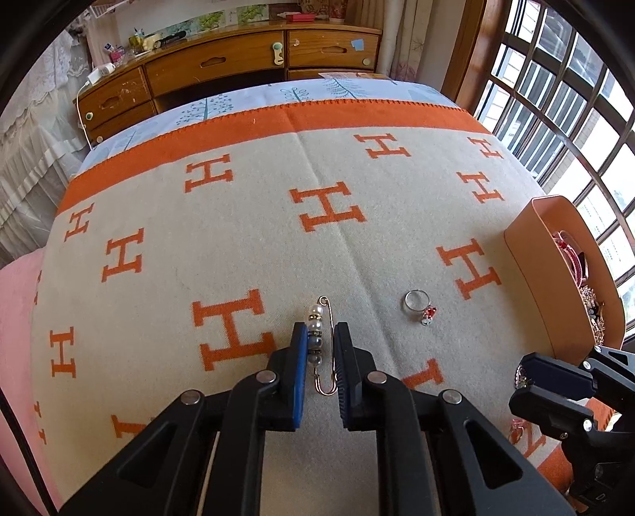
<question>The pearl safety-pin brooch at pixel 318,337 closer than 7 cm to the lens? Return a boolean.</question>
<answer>false</answer>
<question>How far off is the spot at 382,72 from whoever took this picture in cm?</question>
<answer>68.0 cm</answer>
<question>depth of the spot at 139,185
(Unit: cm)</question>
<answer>19.2 cm</answer>
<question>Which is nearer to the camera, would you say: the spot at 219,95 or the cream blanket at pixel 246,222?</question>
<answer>the cream blanket at pixel 246,222</answer>
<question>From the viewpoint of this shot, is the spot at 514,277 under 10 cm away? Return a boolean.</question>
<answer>false</answer>
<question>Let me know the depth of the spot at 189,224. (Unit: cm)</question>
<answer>16.9 cm</answer>
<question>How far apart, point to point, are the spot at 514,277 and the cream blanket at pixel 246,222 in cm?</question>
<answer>22.3 cm</answer>
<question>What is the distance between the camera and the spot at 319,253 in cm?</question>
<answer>16.0 cm</answer>
